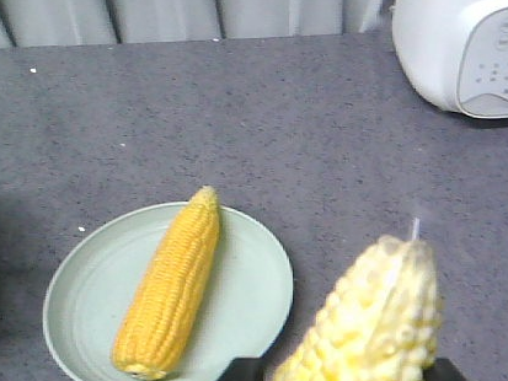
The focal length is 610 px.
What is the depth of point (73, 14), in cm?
73.7
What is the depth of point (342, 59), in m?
0.76
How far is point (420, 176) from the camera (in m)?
0.64
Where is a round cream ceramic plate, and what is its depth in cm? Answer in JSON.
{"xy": [246, 304], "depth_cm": 52.1}
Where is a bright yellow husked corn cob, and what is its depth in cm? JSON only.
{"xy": [155, 328], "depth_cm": 44.2}
